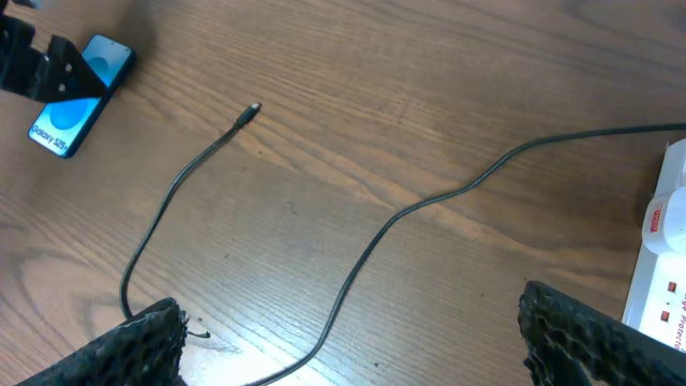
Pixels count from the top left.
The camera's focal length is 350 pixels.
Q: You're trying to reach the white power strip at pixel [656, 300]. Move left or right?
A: right
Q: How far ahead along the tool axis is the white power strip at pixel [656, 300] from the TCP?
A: about 5 inches
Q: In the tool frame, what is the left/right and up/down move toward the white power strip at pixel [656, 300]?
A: 9 inches to the right / 4 inches down
